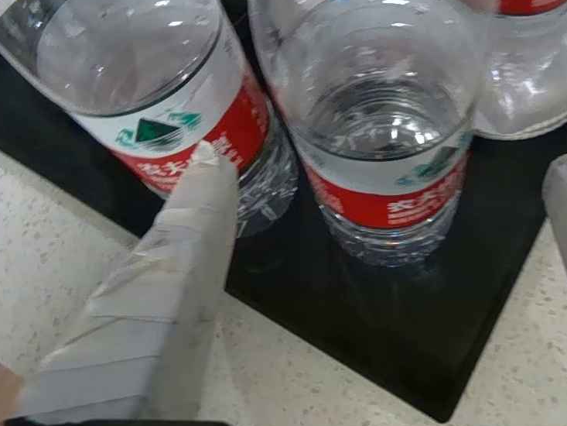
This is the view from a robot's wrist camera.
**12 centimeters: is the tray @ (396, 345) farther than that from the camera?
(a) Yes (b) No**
a

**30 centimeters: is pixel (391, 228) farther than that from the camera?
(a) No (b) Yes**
a

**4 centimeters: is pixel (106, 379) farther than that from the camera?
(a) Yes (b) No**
a

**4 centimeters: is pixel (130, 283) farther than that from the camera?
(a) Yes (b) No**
a

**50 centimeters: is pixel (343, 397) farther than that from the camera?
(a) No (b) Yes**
a

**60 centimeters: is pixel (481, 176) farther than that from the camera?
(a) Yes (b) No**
b

